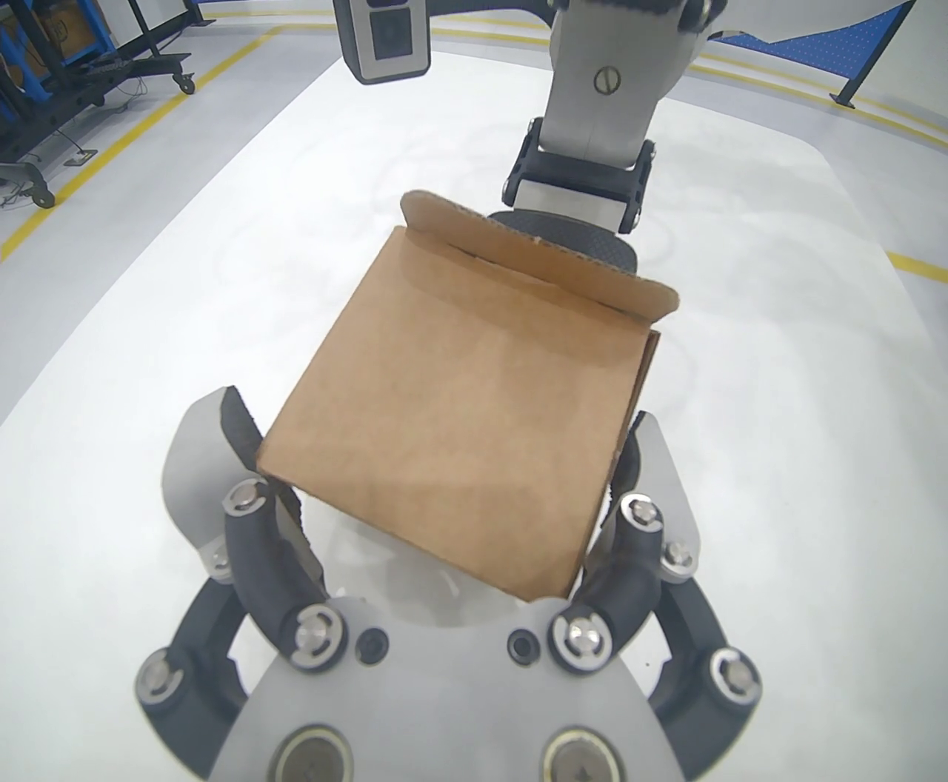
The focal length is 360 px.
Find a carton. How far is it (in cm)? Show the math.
Position in the image: (459, 401)
Edges: (407, 539), (527, 235)
Apparent size = sqrt((527 - 407)**2 + (539 - 235)**2) = 327 px
Actual size ~ 8.3 cm
Depth = focal length * actual size / apparent size = 360 * 8.3 / 327 = 9.1 cm
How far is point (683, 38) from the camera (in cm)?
8.8
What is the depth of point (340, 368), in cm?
9.9
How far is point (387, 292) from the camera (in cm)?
11.0
